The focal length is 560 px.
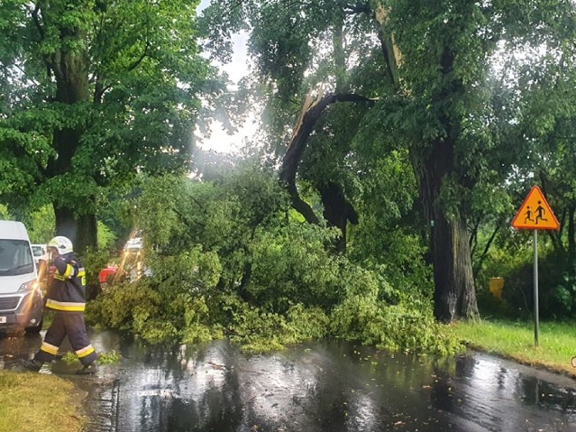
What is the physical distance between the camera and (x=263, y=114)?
59.5 feet

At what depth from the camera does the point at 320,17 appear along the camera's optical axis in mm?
13947

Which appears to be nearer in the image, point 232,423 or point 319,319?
point 232,423

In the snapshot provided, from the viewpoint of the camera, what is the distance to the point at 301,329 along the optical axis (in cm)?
1092

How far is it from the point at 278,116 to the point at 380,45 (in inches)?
186

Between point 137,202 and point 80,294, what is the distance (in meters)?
4.29

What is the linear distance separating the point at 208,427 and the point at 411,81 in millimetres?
8736

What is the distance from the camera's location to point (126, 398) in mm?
6756

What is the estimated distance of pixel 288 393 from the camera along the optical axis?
22.9ft

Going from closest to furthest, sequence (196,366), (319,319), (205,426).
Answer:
(205,426)
(196,366)
(319,319)

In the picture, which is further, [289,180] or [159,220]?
[289,180]

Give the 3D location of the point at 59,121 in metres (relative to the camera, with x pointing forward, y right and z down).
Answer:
(15.08, -6.09, -2.52)

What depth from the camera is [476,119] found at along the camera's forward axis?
11.0 metres

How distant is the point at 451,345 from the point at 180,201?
6.28 m

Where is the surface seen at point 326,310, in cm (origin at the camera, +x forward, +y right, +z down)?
(1200, 83, 201)

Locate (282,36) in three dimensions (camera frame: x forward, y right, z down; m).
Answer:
(14.46, -0.14, -4.59)

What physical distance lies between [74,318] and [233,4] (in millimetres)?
10068

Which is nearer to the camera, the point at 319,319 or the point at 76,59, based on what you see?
the point at 319,319

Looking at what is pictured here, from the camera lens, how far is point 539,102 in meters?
10.2

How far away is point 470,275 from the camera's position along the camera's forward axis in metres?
12.6

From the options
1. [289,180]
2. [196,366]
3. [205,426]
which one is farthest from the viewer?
[289,180]

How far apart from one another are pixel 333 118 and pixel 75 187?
24.9ft

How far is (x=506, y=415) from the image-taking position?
6.07 metres
